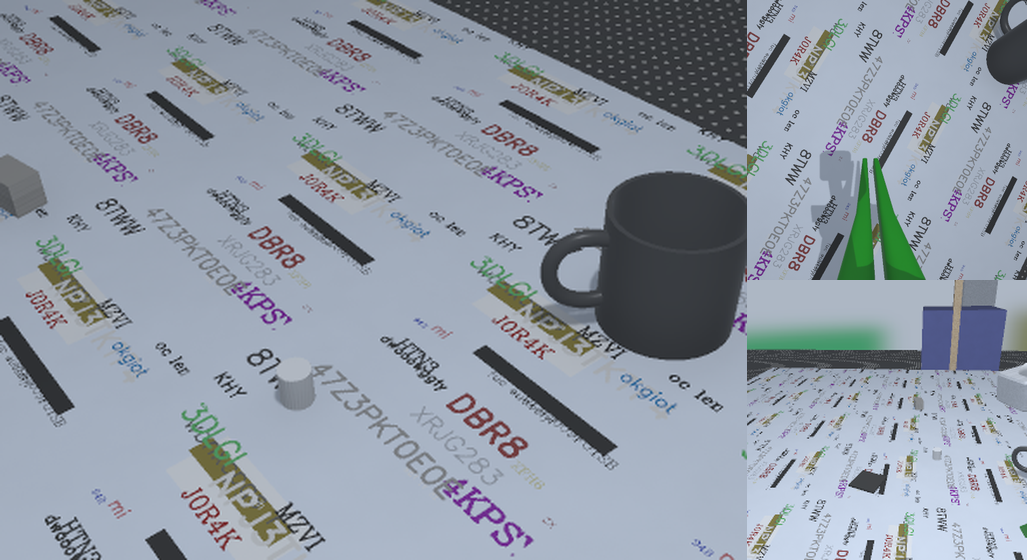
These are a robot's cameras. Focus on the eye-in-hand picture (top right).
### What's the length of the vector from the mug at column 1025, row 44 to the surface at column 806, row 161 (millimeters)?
About 335 millimeters apart.

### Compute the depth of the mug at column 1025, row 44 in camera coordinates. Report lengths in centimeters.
Around 26.3 centimeters.

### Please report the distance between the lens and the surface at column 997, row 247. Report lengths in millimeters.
It's 314 millimeters away.

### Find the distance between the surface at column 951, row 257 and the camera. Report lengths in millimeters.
It's 293 millimeters away.

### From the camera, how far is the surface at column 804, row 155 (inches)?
The depth is 9.4 inches.

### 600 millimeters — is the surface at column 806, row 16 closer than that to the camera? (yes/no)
yes

